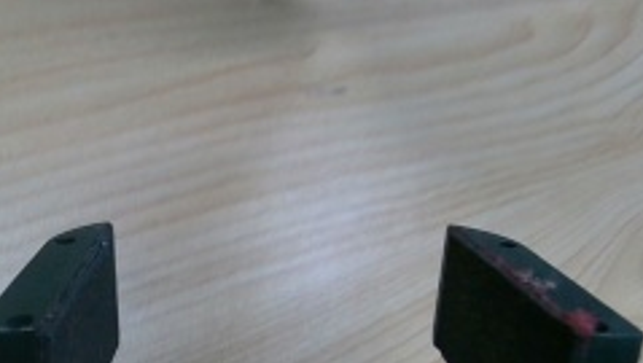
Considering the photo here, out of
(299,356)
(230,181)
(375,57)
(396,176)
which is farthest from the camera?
(375,57)

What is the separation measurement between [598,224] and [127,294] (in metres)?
0.172

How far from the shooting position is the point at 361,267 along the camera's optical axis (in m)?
0.173

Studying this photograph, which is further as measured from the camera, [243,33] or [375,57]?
[375,57]

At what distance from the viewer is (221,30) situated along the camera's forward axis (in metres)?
0.217

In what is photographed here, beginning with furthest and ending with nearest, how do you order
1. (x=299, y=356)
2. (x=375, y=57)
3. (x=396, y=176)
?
1. (x=375, y=57)
2. (x=396, y=176)
3. (x=299, y=356)

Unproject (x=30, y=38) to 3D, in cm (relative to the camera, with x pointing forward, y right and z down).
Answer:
(17.8, -9.2, -4.6)

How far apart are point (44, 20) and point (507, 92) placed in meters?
0.184

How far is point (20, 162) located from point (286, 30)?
0.389ft

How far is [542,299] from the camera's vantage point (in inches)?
3.13

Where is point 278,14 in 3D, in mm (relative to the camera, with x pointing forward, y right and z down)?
(236, -18, -65)

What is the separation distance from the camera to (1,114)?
6.14 inches

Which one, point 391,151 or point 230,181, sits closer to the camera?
point 230,181

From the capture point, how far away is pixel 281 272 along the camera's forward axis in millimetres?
161

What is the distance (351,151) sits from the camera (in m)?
0.203

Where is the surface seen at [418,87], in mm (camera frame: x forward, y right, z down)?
(241, 36, -36)

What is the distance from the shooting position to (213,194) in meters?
0.168

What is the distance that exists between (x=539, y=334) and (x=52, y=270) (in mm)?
66

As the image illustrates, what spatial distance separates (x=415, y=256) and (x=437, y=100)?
0.079 metres

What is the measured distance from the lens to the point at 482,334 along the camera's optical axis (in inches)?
3.58

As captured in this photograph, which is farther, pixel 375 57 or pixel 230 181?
pixel 375 57

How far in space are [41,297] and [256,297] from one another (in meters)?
0.086

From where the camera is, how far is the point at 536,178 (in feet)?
0.761
